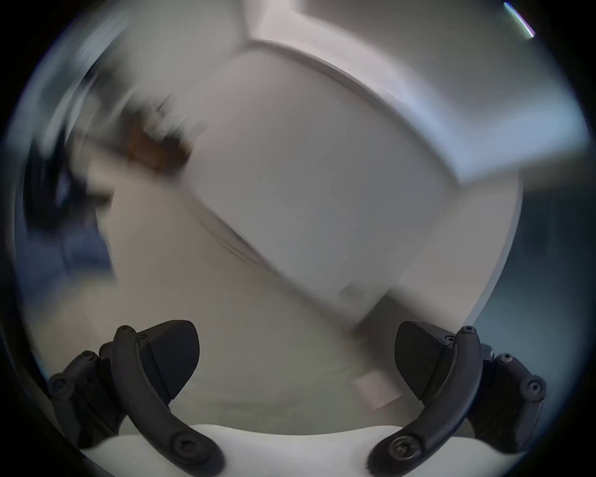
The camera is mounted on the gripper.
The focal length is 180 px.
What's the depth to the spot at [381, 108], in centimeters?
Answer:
The depth is 131.8cm.
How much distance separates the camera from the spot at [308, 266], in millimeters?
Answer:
1433mm, roughly.
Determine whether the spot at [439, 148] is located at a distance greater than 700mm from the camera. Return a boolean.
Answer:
True
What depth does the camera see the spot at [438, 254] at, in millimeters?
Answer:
The camera is 1162mm from the spot at [438, 254].
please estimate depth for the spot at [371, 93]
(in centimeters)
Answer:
Close to 123.8cm.
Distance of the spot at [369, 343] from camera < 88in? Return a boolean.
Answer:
True
